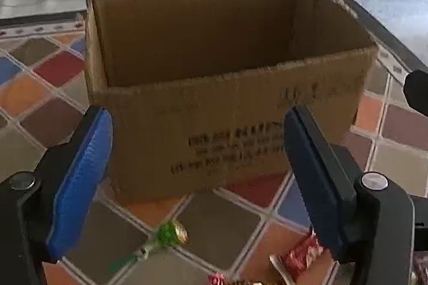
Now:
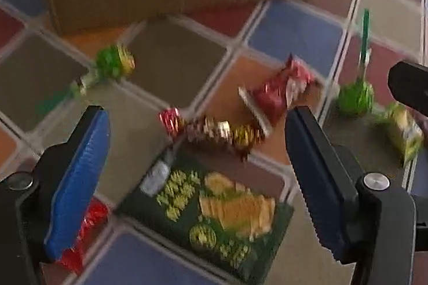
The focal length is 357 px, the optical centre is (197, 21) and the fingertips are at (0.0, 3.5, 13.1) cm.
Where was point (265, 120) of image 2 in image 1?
[289, 279]
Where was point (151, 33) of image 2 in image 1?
[198, 204]
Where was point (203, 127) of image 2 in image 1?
out of view
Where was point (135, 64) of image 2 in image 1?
[188, 235]
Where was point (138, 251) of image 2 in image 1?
out of view
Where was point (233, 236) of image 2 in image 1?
out of view
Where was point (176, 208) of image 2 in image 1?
out of view
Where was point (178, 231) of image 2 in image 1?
out of view
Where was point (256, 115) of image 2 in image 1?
[282, 275]
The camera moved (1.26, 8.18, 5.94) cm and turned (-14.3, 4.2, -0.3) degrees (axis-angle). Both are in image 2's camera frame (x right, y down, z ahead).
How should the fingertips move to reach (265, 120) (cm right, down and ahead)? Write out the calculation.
Same point in image 1: (289, 279)
Lens distortion: too large to triangulate
Estimated depth: about 21.1 cm
Right of the camera: about 4.2 cm
Down from the camera: about 6.1 cm
From the fingertips = (right, down, depth) - fingertips = (4.2, 6.1, 21.1) - (0.0, 3.5, 13.1) = (4.2, 2.6, 8.0) cm
Between the fingers? no
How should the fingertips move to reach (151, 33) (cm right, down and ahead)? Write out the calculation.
Same point in image 1: (198, 204)
Lens distortion: too large to triangulate
Estimated depth: about 27.3 cm
Right of the camera = (x - centre x) * depth / focal length = (151 - 197) * 27.3 / 357 = -3.5 cm
Down from the camera = (y - centre y) * depth / focal length = (33 - 21) * 27.3 / 357 = 0.9 cm
From the fingertips = (right, down, depth) - fingertips = (-3.5, 0.9, 27.3) - (0.0, 3.5, 13.1) = (-3.5, -2.6, 14.2) cm
Between the fingers? no
